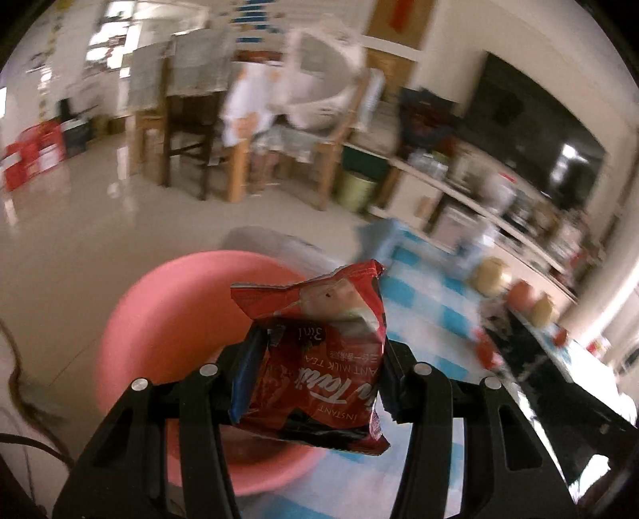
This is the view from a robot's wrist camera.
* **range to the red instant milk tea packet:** 0.093 meters
